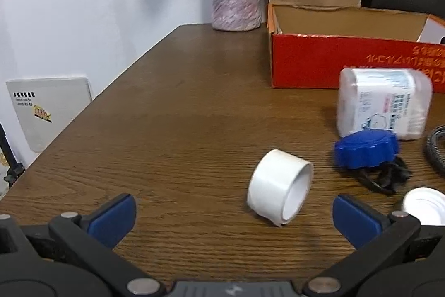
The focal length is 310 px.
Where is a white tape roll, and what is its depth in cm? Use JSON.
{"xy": [280, 192], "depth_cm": 18.1}
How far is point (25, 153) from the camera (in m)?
1.158
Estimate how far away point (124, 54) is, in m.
0.846
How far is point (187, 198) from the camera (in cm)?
23.1
